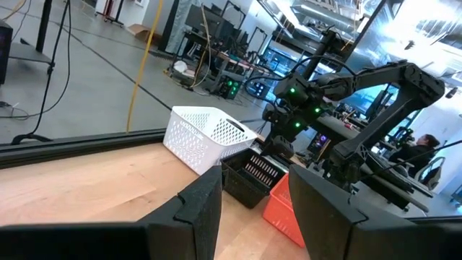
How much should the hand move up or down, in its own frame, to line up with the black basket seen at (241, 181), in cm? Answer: The up/down offset of the black basket seen at (241, 181) from the tool axis, in the end effector's frame, is 17.7 centimetres down.
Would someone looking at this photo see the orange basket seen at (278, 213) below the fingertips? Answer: Yes.
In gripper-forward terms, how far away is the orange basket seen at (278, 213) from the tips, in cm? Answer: Close to 24.7 centimetres.
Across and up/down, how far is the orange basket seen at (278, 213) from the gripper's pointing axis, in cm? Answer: To line the gripper up with the orange basket seen at (278, 213) in its own frame, it should move 7.0 centimetres right and 22.3 centimetres down.
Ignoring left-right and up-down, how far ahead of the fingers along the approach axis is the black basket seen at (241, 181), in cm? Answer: Around 27.7 centimetres forward.
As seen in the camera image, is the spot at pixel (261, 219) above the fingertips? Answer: No.
